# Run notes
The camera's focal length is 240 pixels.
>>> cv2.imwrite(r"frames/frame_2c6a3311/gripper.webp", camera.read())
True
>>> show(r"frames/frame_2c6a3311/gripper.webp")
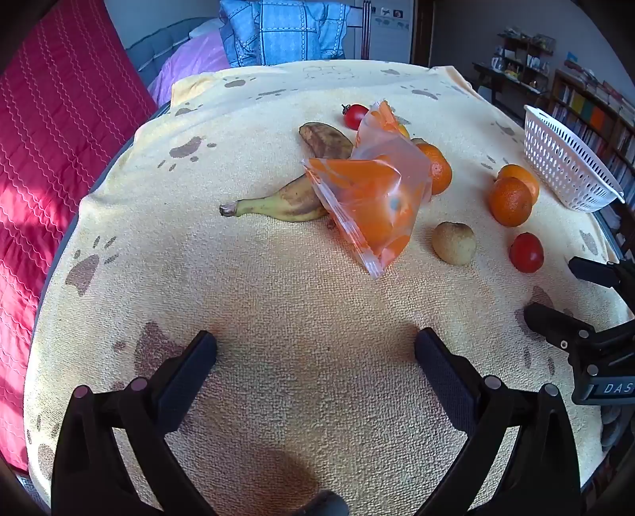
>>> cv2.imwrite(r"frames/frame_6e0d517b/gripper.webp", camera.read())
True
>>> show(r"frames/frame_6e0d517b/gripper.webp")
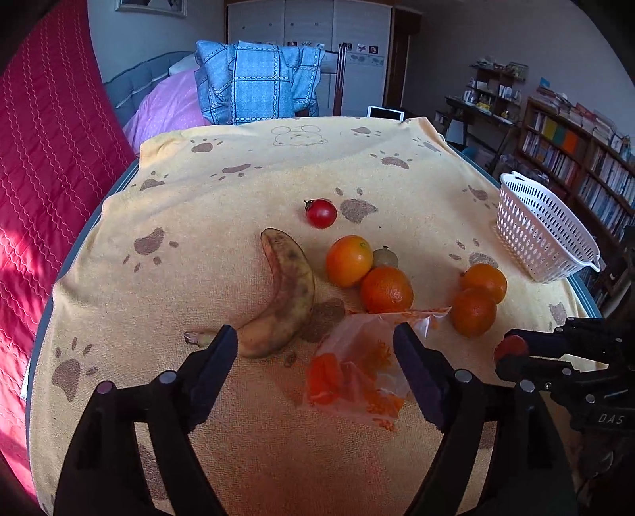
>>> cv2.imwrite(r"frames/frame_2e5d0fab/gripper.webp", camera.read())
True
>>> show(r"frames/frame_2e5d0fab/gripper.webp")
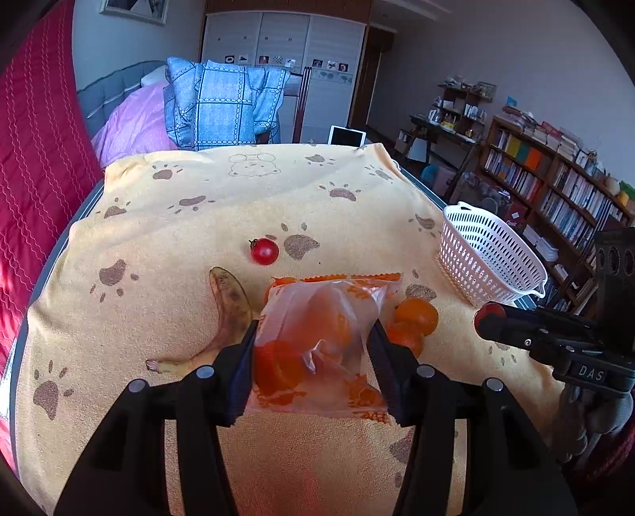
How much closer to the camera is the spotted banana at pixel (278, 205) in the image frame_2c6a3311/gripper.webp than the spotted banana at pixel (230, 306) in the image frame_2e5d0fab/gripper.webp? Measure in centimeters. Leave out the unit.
4.8
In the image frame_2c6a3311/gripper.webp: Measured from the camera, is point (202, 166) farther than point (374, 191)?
Yes.
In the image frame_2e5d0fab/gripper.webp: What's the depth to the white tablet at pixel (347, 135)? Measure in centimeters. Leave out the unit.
137.0
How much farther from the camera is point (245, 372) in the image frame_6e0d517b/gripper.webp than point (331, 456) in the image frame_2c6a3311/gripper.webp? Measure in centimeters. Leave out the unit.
6.7
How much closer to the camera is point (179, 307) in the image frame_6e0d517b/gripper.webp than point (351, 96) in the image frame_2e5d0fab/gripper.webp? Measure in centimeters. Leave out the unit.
286.7
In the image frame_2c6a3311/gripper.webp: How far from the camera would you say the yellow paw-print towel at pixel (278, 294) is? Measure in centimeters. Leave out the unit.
12.2
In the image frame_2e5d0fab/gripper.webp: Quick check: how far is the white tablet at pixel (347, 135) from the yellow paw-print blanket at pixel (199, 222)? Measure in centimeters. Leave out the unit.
136.2
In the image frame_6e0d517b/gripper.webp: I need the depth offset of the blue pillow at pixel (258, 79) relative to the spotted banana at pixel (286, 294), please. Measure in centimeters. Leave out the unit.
35.7
